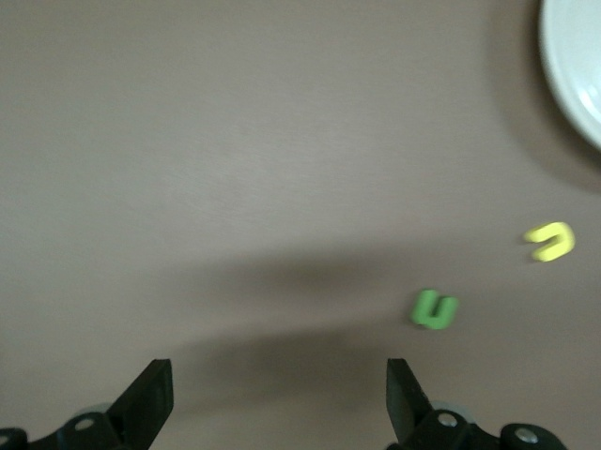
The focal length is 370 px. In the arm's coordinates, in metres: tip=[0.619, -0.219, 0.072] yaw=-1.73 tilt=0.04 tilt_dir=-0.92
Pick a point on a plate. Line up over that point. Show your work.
Plate: at (570, 22)
Going straight down, the gripper lands at: (284, 315)
Error right in the picture ≈ 0.189 m
Error up in the picture ≈ 0.189 m
Picture right, in the arm's axes = (cos(yaw), sin(yaw)) = (cos(-1.73), sin(-1.73)) = (-0.159, -0.987)
Picture up, in the arm's axes = (-sin(yaw), cos(yaw)) = (0.987, -0.159)
Move = error right × picture right + error up × picture up = 0.189 × (-0.159, -0.987) + 0.189 × (0.987, -0.159) = (0.156, -0.217) m
Target = tip + move = (0.619, -0.219) + (0.156, -0.217) = (0.775, -0.436) m
Distance to move = √(0.156² + (-0.217)²) = 0.267 m
Lined up to begin with (within 0.02 m)? 0.267 ≥ 0.02, so no
